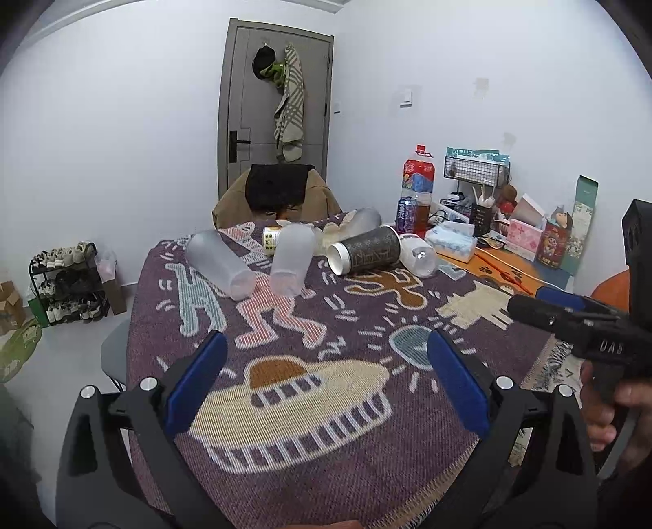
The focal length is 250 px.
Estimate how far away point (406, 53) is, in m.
1.064
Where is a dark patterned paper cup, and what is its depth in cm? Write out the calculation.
Pixel: (374, 248)
Edges: (327, 258), (399, 242)
Apparent size = √((399 − 327)² + (258 − 242)²) = 74 px
Actual size ≈ 15.2 cm
Distance from the camera = focal length × actual size / apparent size = 250 × 15.2 / 74 = 51.4 cm
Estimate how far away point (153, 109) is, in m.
1.163
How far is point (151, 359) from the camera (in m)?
0.231
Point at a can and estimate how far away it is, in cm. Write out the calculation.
Pixel: (270, 234)
Edges: (265, 253), (273, 226)
Apparent size = √((273 − 265)² + (253 − 226)²) = 28 px
Actual size ≈ 6.3 cm
Distance from the camera = focal length × actual size / apparent size = 250 × 6.3 / 28 = 56.2 cm
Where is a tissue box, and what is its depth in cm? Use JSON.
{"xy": [524, 237], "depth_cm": 67.6}
